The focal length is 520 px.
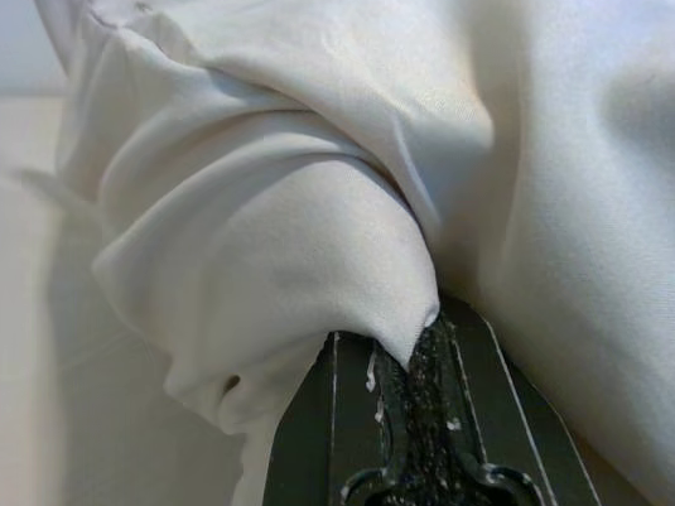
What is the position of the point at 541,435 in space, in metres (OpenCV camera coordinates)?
(0.025, 0.022, 0.061)

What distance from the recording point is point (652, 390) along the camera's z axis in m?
0.063

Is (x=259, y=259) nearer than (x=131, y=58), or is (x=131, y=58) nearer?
(x=259, y=259)

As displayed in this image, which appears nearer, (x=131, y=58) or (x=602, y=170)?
(x=602, y=170)

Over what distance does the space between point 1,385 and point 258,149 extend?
0.306m

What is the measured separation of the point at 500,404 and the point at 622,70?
0.180 ft

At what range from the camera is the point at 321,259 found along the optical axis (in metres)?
0.081

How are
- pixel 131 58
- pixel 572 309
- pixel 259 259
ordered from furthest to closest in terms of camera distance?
1. pixel 131 58
2. pixel 259 259
3. pixel 572 309

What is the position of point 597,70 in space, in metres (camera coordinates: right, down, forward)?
(0.040, -0.028, 0.079)

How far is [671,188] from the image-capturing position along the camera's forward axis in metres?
0.072

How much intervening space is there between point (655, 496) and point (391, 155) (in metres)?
0.061

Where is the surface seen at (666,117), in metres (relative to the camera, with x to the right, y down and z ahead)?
(0.048, -0.019, 0.073)

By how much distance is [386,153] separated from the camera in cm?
8.6

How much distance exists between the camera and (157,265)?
0.419 ft

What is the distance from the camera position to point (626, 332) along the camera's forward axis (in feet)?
0.212

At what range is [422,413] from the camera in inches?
2.58

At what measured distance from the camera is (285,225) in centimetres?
8.9

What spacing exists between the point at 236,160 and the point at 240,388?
0.044 meters

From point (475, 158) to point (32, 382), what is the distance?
0.330m

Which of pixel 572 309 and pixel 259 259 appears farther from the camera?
pixel 259 259

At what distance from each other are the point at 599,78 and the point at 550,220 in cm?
2.6

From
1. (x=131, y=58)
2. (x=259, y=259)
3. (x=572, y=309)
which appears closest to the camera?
(x=572, y=309)

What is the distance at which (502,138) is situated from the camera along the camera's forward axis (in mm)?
81
